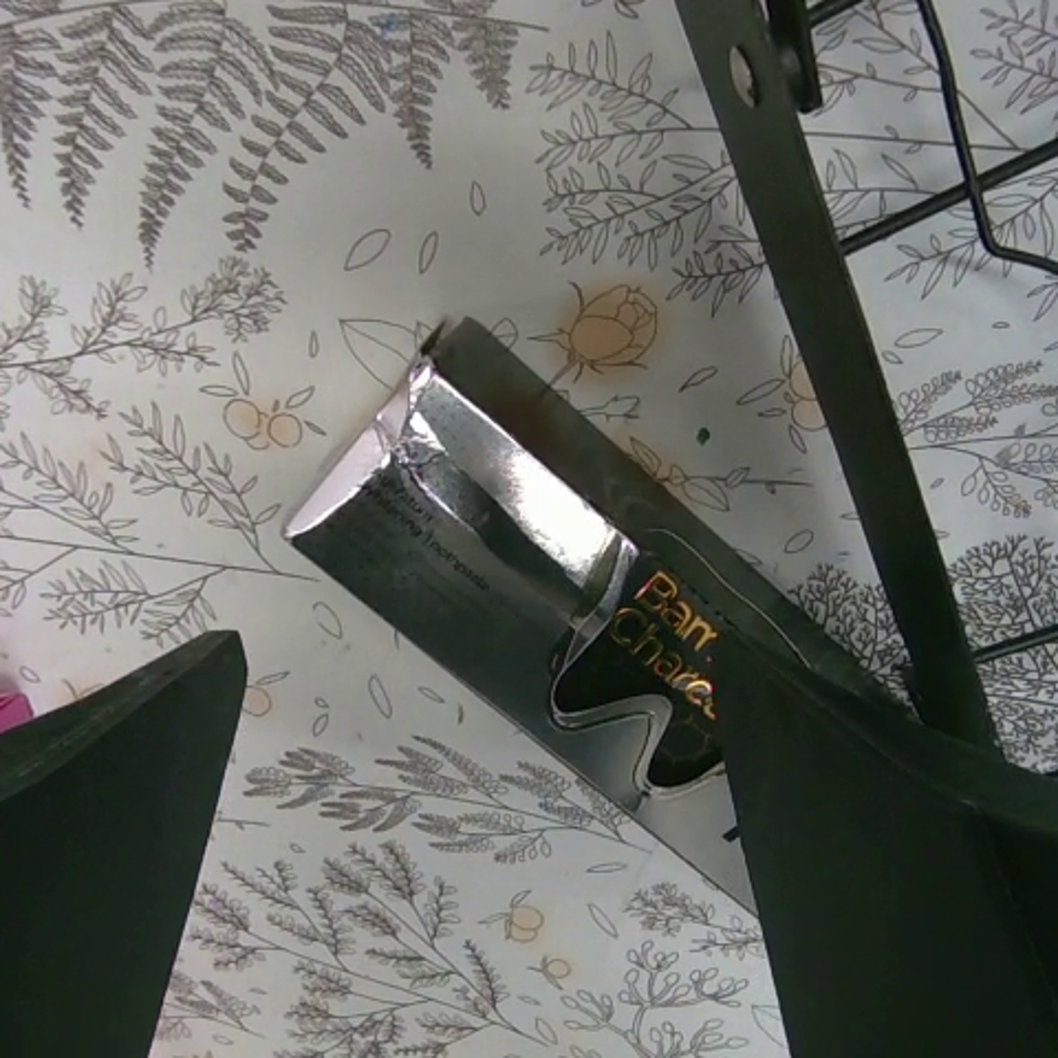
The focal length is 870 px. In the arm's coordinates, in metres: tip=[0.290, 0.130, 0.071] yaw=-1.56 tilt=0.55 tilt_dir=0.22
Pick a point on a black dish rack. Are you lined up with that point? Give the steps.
Black dish rack: pixel (752, 49)
Where the gripper would land: (486, 607)
Gap right in the image ≈ 0.037 m
Gap up in the image ≈ 0.090 m
Image right, in the arm's axes = (cos(yaw), sin(yaw)) = (cos(-1.56), sin(-1.56)) = (0.011, -1.000)
Image up, in the arm's axes = (-sin(yaw), cos(yaw)) = (1.000, 0.011)
Move = gap right * image right + gap up * image up = 0.037 * (0.011, -1.000) + 0.090 * (1.000, 0.011) = (0.090, -0.036) m
Target = tip + move = (0.290, 0.130) + (0.090, -0.036) = (0.380, 0.094) m
Length of the move = sqrt(0.090^2 + (-0.036)^2) = 0.097 m
Lined up (within 0.02 m)? 0.097 >= 0.02, so no
